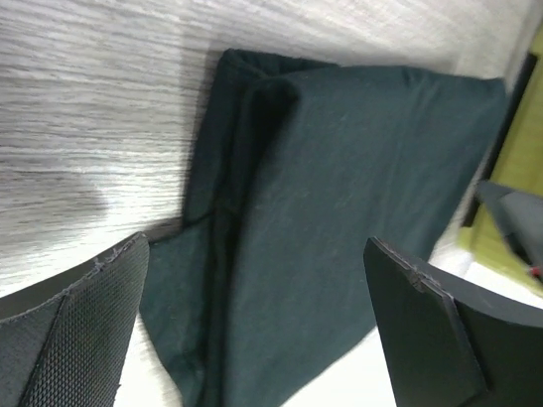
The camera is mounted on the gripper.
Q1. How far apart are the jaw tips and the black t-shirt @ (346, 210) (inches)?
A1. 4.1 inches

